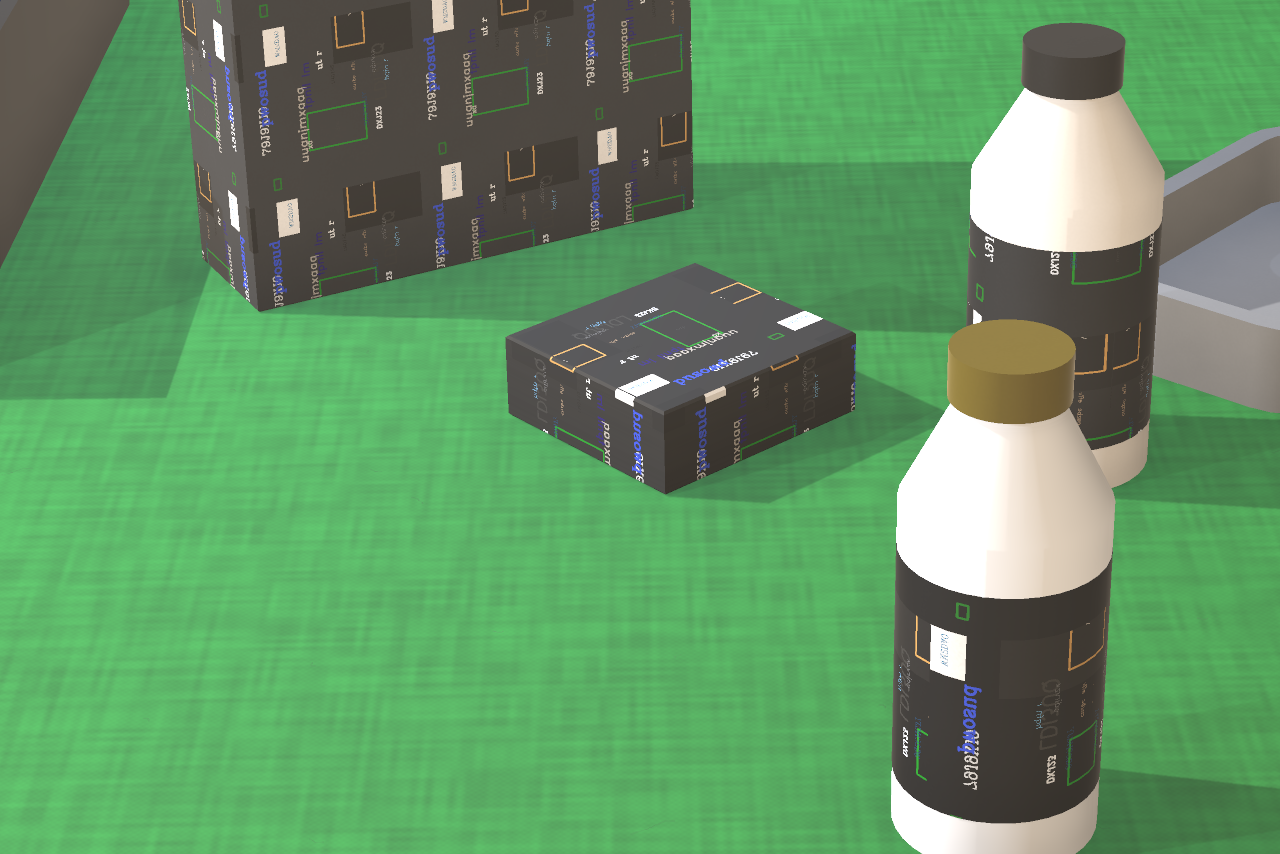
1. What's the depth of the bottle at (1075, 231) in this frame in inches? Tell me briefly.
The camera is 35.1 inches from the bottle at (1075, 231).
2. Okay, the box at (680, 376) versus the spot at (182, 137): which one's closer to the camera? Tell me briefly.
The box at (680, 376), it seems.
3. If I'm looking through this camera, how far away is the spot at (1091, 690) in inches? Tell me briefly.
Estimated at 29.4 inches.
4. I'm checking: the spot at (690, 355) further than 20 inches from the camera? (Y/N)
Y
